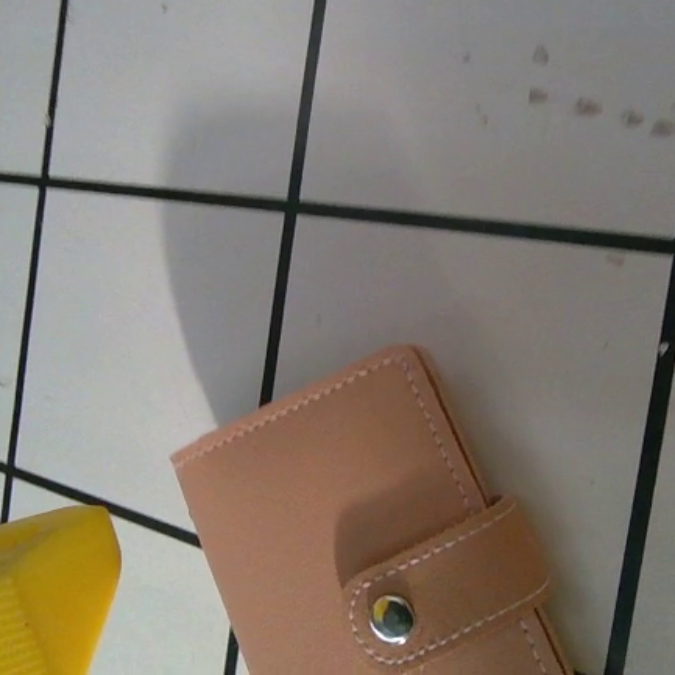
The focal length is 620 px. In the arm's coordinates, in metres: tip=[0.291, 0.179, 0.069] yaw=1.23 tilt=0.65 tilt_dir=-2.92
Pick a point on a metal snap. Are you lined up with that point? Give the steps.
Metal snap: at (393, 619)
Where the gripper would land if lowered vertically: (505, 467)
Error right in the picture ~ -0.019 m
Error up in the picture ~ -0.029 m
Picture right, in the arm's axes = (cos(yaw), sin(yaw)) = (cos(1.23), sin(1.23)) = (0.334, 0.942)
Picture up, in the arm's axes = (-sin(yaw), cos(yaw)) = (-0.942, 0.334)
Move = error right * picture right + error up * picture up = -0.019 * (0.334, 0.942) + (-0.029) * (-0.942, 0.334) = (0.021, -0.028) m
Goal = tip + move = (0.291, 0.179) + (0.021, -0.028) = (0.312, 0.151) m
Length of the move = sqrt(0.021**2 + (-0.028)**2) = 0.035 m
Lined up (within 0.02 m)? 0.035 >= 0.02, so no
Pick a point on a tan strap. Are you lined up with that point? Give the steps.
Tan strap: at (470, 580)
Where the gripper would land if lowered vertically: (505, 467)
Error right in the picture ~ -0.004 m
Error up in the picture ~ -0.021 m
Picture right, in the arm's axes = (cos(yaw), sin(yaw)) = (cos(1.23), sin(1.23)) = (0.334, 0.942)
Picture up, in the arm's axes = (-sin(yaw), cos(yaw)) = (-0.942, 0.334)
Move = error right * picture right + error up * picture up = -0.004 * (0.334, 0.942) + (-0.021) * (-0.942, 0.334) = (0.018, -0.011) m
Goal = tip + move = (0.291, 0.179) + (0.018, -0.011) = (0.309, 0.168) m
Length of the move = sqrt(0.018**2 + (-0.011)**2) = 0.021 m
Lined up (within 0.02 m)? 0.021 >= 0.02, so no
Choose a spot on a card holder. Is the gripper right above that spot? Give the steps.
Card holder: at (362, 551)
Where the gripper would land if lowered vertically: (505, 467)
Error right in the picture ~ -0.031 m
Error up in the picture ~ -0.018 m
Picture right, in the arm's axes = (cos(yaw), sin(yaw)) = (cos(1.23), sin(1.23)) = (0.334, 0.942)
Picture up, in the arm's axes = (-sin(yaw), cos(yaw)) = (-0.942, 0.334)
Move = error right * picture right + error up * picture up = -0.031 * (0.334, 0.942) + (-0.018) * (-0.942, 0.334) = (0.007, -0.035) m
Goal = tip + move = (0.291, 0.179) + (0.007, -0.035) = (0.298, 0.144) m
Length of the move = sqrt(0.007**2 + (-0.035)**2) = 0.036 m
Lined up (within 0.02 m)? 0.036 >= 0.02, so no
